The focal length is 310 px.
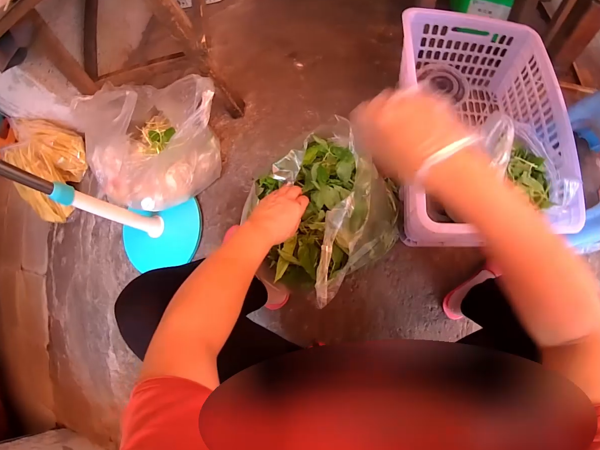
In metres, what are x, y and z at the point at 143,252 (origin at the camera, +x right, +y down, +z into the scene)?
(-0.447, 0.084, 0.802)

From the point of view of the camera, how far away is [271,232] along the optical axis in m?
0.47

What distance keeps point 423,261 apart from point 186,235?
1.984 feet

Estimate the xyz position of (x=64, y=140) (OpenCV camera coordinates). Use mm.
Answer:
(-754, -249, 738)

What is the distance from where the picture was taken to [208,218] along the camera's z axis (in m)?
0.80

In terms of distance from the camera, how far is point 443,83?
0.61 metres

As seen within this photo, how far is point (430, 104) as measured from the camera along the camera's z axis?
0.25 m

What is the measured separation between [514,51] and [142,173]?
945 millimetres

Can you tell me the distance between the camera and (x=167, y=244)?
795mm

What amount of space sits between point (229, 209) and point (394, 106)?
610mm

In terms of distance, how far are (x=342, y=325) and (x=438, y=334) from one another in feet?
0.77

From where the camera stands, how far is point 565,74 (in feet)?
2.22

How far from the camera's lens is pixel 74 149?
79.5 centimetres

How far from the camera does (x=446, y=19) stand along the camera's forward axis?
51.5 centimetres

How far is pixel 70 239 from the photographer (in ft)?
2.75

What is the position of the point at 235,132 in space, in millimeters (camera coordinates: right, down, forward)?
(-184, -255, 826)

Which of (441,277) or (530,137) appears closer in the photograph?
(530,137)

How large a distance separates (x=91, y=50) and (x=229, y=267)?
858 mm

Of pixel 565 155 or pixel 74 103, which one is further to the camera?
pixel 74 103

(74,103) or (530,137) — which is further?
(74,103)

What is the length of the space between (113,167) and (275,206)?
487 mm
